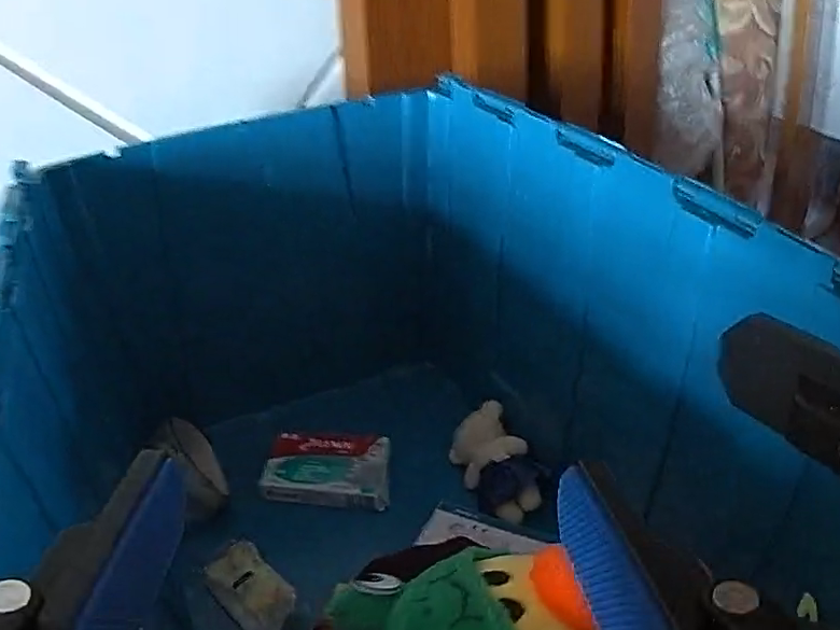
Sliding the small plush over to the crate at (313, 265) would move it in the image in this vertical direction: up.
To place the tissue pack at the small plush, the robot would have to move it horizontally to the right in the image.
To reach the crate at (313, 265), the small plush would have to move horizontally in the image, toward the left.
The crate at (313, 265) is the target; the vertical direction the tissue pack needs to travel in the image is up.
